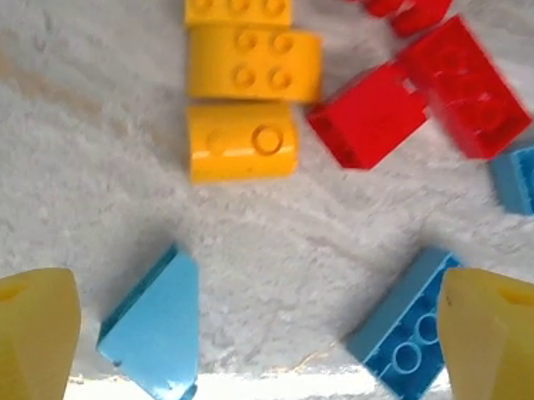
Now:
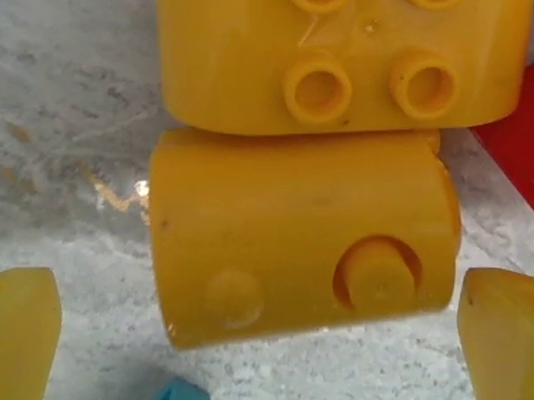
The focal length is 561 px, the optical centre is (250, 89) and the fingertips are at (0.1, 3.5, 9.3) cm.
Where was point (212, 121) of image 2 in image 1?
[209, 91]
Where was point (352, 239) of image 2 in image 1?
[258, 125]
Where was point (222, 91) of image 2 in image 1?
[214, 79]
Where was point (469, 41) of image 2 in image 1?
[296, 67]
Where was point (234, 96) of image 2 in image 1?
[217, 80]
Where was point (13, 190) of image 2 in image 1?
[118, 132]
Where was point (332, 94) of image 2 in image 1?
[251, 79]
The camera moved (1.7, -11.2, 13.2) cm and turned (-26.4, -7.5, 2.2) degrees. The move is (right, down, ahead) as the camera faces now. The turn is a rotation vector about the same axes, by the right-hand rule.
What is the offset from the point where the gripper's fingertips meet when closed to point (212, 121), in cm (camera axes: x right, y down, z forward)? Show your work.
In image 1: (209, 91)
Lens distortion: small
Without the rotation = (209, 91) rotated by (26.4, 7.5, -2.2) degrees = (278, -187)
Parallax in y = -187 - 121 = -308 px
Pixels from centre = -187 - 89 = -276 px
Depth = (focal length × move down - pixels from centre × move ahead) / parallax = (561 × (-11.2) - (-276) × 13.2) / (-308) = (-6283.2 - (-3643.2)) / (-308) = -2640 / (-308) = 8.6 cm
Right of the camera = (x - centre x) × depth / focal length = (212 - 250) × 8.6 / 561 = -0.6 cm
Down from the camera = (y - centre y) × depth / focal length = (121 - 89) × 8.6 / 561 = 0.5 cm
Offset = (right, down, depth) - fingertips = (-0.6, 0.5, 8.6) - (0.1, 3.5, 9.3) = (-0.7, -3.0, -0.7) cm
Between the fingers? no
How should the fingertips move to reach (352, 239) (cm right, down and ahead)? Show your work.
In image 1: (258, 125)
Lens distortion: small
Without the rotation = (258, 125) rotated by (26.4, 7.5, -2.2) degrees = (333, -149)
Parallax in y = -149 - 239 = -388 px
Pixels from centre = -149 - 89 = -238 px
Depth = (focal length × move down - pixels from centre × move ahead) / parallax = (561 × (-11.2) - (-238) × 13.2) / (-388) = (-6283.2 - (-3141.6)) / (-388) = -3141.6 / (-388) = 8.1 cm
Right of the camera = (x - centre x) × depth / focal length = (352 - 250) × 8.1 / 561 = 1.5 cm
Down from the camera = (y - centre y) × depth / focal length = (239 - 89) × 8.1 / 561 = 2.2 cm
Offset = (right, down, depth) - fingertips = (1.5, 2.2, 8.1) - (0.1, 3.5, 9.3) = (1.4, -1.3, -1.2) cm
Between the fingers? maybe
